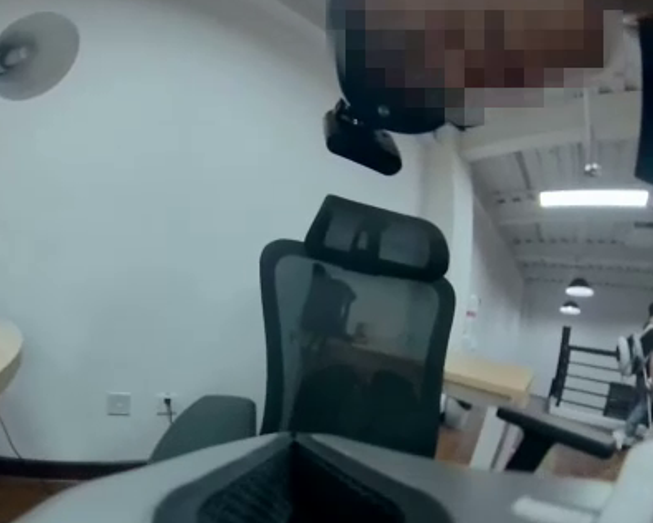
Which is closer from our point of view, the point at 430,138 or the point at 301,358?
the point at 301,358

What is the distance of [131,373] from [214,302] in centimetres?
41.3

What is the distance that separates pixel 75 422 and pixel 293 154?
144.1cm

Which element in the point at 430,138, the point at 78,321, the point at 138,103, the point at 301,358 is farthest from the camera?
the point at 430,138

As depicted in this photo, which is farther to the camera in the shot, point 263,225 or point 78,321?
point 263,225

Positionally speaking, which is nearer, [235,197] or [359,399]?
[359,399]

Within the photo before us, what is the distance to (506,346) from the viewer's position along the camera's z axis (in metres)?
3.872

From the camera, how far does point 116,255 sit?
66.8 cm

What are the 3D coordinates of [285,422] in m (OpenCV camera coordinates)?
(-0.069, 0.300, 0.398)

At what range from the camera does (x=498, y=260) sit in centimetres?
336.9

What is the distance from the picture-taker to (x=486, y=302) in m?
2.968

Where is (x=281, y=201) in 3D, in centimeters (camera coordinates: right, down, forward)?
(-19.4, -27.5, 112.1)

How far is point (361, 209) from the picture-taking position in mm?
550

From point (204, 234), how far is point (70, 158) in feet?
1.846

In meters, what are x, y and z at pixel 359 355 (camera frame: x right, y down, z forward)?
(0.072, 0.188, 0.490)

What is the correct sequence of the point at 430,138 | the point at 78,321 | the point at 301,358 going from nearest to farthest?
the point at 301,358
the point at 78,321
the point at 430,138

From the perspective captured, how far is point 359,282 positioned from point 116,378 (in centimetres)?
86.7

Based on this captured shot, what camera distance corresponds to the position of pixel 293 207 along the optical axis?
3.801ft

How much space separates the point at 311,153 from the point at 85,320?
1220 millimetres

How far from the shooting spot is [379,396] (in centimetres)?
47.3

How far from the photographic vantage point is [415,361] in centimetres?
52.6

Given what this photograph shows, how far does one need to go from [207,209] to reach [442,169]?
185.4 cm

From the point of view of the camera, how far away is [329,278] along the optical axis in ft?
1.689
